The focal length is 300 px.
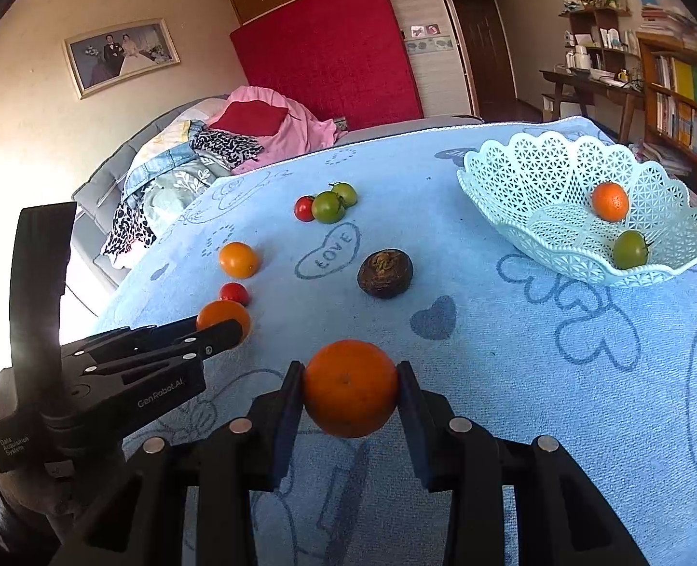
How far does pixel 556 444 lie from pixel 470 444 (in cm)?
2.7

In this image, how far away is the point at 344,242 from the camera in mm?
281

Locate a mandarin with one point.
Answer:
[350,396]

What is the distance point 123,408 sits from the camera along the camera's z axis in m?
0.09

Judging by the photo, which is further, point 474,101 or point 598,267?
point 474,101

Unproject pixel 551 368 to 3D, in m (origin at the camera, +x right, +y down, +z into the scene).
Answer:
(0.114, 0.047, 0.133)

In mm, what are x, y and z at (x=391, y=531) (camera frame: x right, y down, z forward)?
(21, 118, 104)

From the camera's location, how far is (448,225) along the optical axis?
25.4 cm

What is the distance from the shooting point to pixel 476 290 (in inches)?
7.60

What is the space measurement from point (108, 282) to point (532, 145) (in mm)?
1883

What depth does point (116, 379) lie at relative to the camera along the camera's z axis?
9.5 cm

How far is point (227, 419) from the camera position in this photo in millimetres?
176

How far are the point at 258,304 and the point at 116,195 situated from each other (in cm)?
172.8

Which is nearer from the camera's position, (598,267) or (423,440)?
(423,440)

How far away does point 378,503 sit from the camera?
116 mm

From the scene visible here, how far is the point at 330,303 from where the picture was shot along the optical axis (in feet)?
0.75

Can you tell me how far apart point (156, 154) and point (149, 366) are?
1.34 metres

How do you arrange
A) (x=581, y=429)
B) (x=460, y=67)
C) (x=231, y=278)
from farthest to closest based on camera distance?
(x=460, y=67) > (x=231, y=278) > (x=581, y=429)
